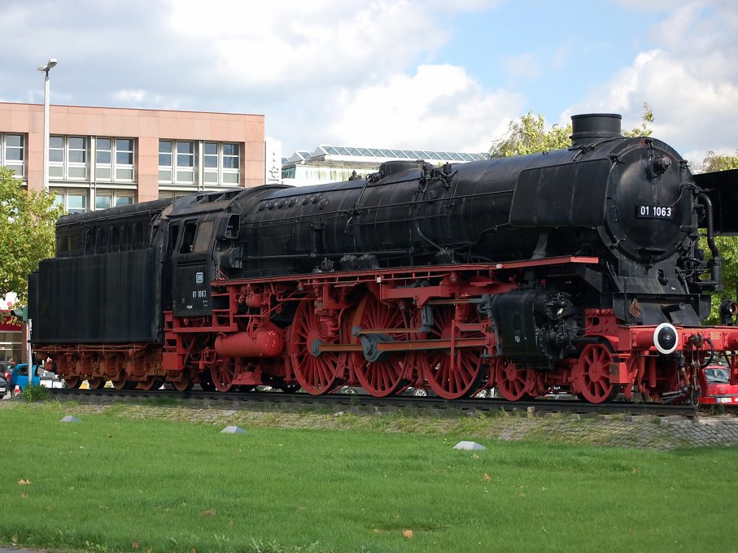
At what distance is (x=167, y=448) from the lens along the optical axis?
1546 cm

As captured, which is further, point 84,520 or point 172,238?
point 172,238

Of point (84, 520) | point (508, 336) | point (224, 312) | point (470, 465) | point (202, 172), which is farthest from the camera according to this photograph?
point (202, 172)

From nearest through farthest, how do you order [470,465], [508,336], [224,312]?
[470,465]
[508,336]
[224,312]

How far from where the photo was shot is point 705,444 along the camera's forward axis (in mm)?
14599

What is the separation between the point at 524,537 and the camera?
8950 millimetres

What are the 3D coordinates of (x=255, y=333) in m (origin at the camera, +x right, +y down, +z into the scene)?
(-2.46, 1.24, 22.99)

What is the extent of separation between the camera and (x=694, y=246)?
62.1 ft

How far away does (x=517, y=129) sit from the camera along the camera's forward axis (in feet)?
163

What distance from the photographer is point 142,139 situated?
205 feet

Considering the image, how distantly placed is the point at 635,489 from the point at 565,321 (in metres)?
6.75

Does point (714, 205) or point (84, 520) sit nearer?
point (84, 520)

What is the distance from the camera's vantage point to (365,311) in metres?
21.6

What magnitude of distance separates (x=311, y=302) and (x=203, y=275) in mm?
3001

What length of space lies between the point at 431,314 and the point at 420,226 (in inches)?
72.0

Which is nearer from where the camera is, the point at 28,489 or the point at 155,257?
the point at 28,489

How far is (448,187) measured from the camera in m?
20.2

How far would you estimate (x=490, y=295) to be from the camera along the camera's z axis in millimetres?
18599

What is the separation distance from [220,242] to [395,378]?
571 centimetres

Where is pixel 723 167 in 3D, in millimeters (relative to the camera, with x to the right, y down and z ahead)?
(17742, -5433, 53422)

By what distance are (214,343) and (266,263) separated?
229 centimetres

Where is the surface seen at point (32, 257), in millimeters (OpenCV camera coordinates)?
(-11628, -660, 36640)

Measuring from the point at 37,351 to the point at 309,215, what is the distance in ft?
35.3
